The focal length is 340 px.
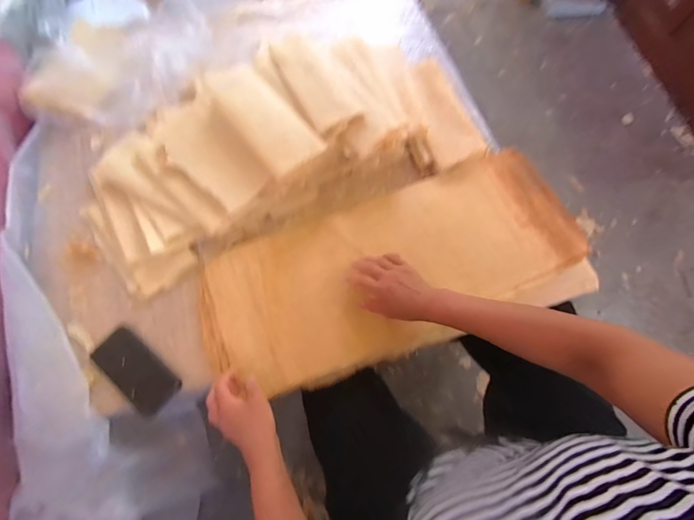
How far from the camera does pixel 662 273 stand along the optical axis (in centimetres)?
116.2

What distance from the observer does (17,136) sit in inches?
29.46

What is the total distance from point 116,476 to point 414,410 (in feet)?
2.51

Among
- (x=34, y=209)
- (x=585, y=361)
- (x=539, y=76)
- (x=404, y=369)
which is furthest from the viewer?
(x=539, y=76)

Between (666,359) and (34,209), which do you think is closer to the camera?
(666,359)

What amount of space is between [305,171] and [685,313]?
4.440 ft

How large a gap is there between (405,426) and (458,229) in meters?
0.39

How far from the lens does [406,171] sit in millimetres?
737

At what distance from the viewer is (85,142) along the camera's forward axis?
762 millimetres

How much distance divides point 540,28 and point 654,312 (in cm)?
140.8

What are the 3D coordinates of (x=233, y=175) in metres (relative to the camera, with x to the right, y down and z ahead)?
(-0.215, -0.160, 0.637)

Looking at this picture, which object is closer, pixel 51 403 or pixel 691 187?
pixel 51 403

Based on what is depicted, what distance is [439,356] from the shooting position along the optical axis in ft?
3.43

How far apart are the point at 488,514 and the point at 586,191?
133.4cm

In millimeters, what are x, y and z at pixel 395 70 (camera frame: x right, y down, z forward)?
(107, -422, 750)

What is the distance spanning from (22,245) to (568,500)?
881mm

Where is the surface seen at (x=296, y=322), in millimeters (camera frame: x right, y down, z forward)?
(-92, 113, 608)

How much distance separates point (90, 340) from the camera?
1.992 ft

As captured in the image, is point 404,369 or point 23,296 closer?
point 23,296

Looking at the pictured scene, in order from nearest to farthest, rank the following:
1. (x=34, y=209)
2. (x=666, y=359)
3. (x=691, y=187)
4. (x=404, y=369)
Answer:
(x=666, y=359), (x=34, y=209), (x=404, y=369), (x=691, y=187)

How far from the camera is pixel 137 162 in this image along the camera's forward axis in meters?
0.69

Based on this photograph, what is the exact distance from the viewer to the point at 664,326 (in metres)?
1.13

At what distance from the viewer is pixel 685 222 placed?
1.37 metres
